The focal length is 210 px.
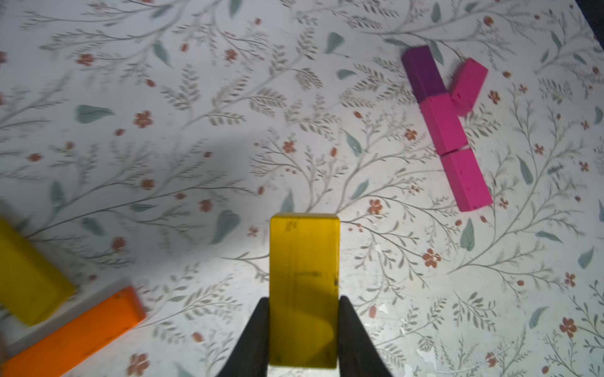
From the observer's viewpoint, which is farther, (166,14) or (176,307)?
(166,14)

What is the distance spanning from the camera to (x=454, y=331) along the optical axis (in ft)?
0.675

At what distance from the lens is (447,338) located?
0.669ft

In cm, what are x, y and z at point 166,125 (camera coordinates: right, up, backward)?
(-13.1, 5.6, -20.5)

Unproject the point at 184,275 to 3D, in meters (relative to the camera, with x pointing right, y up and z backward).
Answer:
(-0.102, -0.072, -0.185)

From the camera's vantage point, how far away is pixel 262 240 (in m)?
0.198

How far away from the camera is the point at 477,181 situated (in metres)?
0.220

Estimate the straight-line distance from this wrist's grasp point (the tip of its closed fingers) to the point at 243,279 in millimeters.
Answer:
112

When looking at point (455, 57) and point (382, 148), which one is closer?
point (382, 148)

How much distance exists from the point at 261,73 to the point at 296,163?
100mm

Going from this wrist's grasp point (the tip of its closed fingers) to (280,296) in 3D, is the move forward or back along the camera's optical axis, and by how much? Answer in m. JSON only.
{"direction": "back", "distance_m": 0.020}

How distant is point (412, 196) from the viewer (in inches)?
8.81

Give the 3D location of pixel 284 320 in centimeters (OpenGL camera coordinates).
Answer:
(-0.6, -4.4, -7.4)

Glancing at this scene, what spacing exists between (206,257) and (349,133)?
0.594 ft

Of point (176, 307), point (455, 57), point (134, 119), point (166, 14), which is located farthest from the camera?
point (455, 57)

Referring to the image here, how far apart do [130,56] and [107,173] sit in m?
0.113

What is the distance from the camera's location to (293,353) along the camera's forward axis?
2.92 inches

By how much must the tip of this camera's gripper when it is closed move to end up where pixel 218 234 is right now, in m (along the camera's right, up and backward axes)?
(-0.076, 0.010, -0.099)

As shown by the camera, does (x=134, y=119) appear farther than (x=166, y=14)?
No

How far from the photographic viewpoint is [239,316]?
0.185 m

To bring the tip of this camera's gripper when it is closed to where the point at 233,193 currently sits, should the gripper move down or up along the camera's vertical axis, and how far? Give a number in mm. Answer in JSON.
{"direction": "up", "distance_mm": 44}

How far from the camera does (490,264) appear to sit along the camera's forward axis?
0.728 feet

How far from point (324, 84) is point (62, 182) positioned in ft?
0.853

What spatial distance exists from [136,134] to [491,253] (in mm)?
375

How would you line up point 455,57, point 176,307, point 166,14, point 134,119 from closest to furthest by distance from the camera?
point 176,307
point 134,119
point 166,14
point 455,57

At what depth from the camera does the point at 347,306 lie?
0.086 meters

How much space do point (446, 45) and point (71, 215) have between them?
0.429 metres
